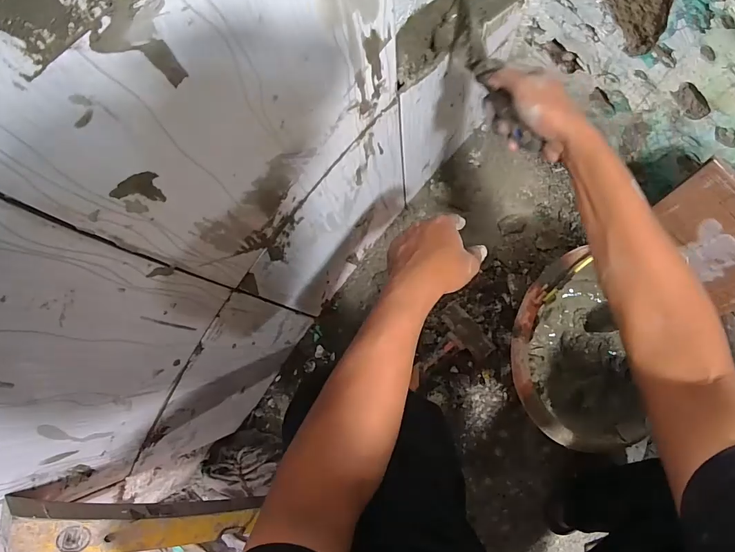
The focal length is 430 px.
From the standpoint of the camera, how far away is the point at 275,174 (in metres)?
0.335

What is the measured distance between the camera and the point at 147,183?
0.217 metres

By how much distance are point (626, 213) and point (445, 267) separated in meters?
0.167

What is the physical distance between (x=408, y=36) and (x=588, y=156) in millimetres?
222

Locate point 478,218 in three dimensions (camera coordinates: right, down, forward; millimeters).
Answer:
(202, -107, 759)

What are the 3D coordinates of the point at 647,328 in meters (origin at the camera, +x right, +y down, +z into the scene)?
(0.209, 0.038, 0.270)

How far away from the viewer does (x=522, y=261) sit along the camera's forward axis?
70.9cm

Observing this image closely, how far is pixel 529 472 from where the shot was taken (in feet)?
2.160

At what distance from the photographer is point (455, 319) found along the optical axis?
0.679m

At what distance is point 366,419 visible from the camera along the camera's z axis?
33.1 cm

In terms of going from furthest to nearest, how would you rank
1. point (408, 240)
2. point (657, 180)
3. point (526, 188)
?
point (526, 188) > point (657, 180) > point (408, 240)

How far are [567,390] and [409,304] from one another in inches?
17.50

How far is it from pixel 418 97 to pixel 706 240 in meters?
0.468

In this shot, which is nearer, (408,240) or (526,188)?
(408,240)

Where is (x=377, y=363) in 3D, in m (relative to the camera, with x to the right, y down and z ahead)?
(0.007, 0.071, 0.345)

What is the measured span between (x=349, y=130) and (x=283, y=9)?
187 millimetres

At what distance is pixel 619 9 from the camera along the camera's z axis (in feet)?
1.214

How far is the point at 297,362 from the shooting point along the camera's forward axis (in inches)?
29.64

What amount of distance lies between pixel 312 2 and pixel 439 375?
1.998ft

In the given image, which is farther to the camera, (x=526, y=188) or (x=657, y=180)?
(x=526, y=188)

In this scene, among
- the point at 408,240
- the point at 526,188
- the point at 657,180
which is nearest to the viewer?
the point at 408,240

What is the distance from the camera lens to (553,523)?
0.625 metres
